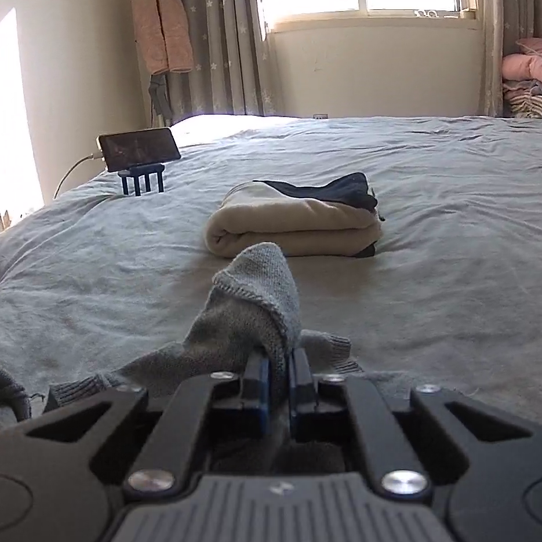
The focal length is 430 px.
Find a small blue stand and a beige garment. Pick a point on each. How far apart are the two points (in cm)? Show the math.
Small blue stand: pixel (146, 170), depth ≈ 77.1 cm
Beige garment: pixel (252, 214), depth ≈ 46.5 cm
Gap across the image ≈ 24.5 cm
Depth gap = 77.1 − 46.5 = 30.6 cm
Distance = √(gap across the image² + depth gap²) = √(24.5² + 30.6²) = 39.2 cm
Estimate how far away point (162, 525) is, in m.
0.046
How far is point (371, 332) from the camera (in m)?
0.328
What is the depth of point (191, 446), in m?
0.065
